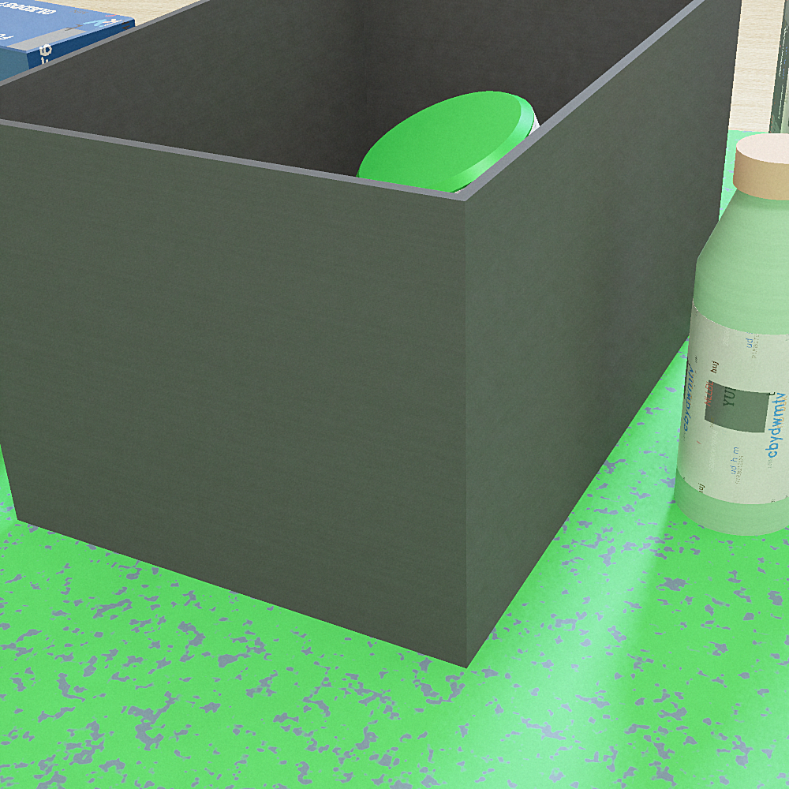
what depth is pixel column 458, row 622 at roughly 16.8 inches
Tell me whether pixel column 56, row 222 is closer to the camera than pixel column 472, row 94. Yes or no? yes
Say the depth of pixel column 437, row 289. roughly 14.4 inches
